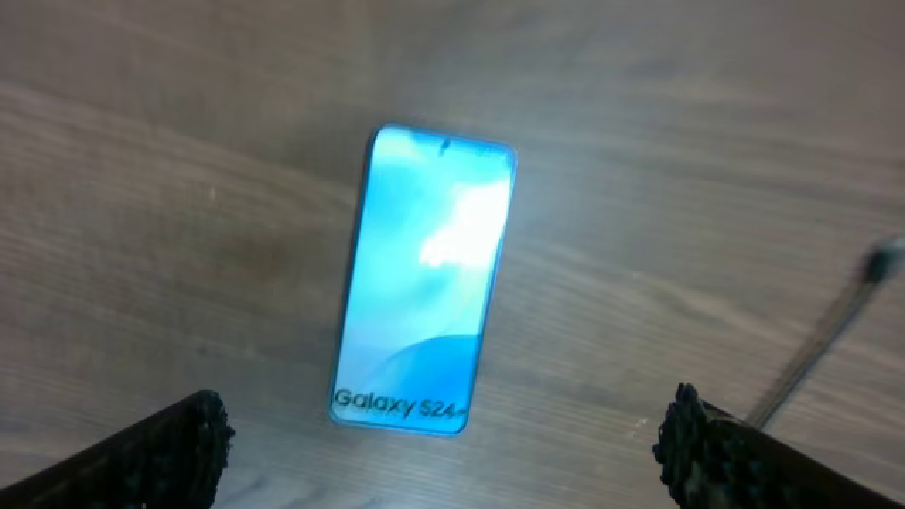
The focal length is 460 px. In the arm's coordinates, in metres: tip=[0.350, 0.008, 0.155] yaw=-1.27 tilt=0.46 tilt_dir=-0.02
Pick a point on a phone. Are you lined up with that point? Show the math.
Phone: at (423, 276)
Where the gripper would land: (406, 313)
Error right in the picture ≈ 0.009 m
Error up in the picture ≈ 0.019 m
Picture right, in the arm's axes = (cos(yaw), sin(yaw)) = (cos(-1.27), sin(-1.27)) = (0.296, -0.955)
Picture up, in the arm's axes = (-sin(yaw), cos(yaw)) = (0.955, 0.296)
Move = error right · picture right + error up · picture up = 0.009 · (0.296, -0.955) + 0.019 · (0.955, 0.296) = (0.021, -0.003) m
New position = tip + move = (0.350, 0.008) + (0.021, -0.003) = (0.371, 0.005) m
Distance to move = √(0.021² + (-0.003)²) = 0.021 m
Lined up (within 0.02 m)? 0.021 ≥ 0.02, so no
